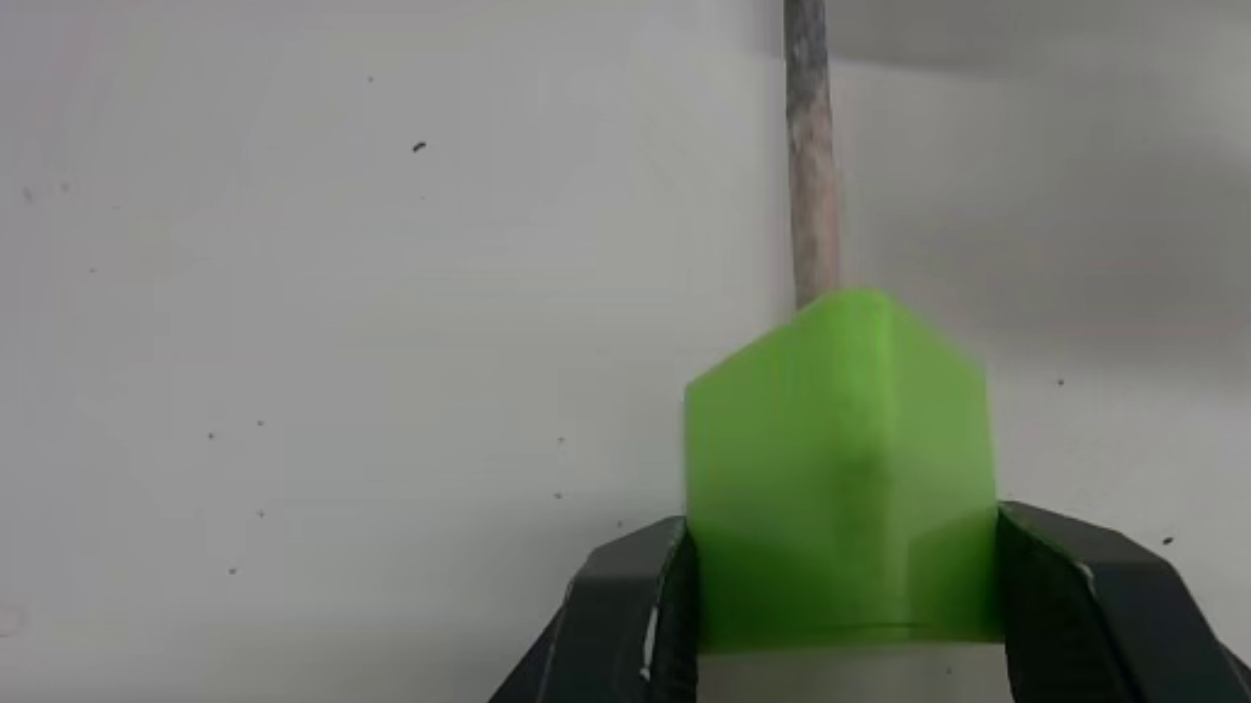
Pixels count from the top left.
Does the lime green cube @ [840, 473] measure less than 1 cm from side to side? (yes/no) no
What's the z-distance of the lime green cube @ [840, 473] from the camera, in centimeters? No need to be exact. 8 cm from the camera.
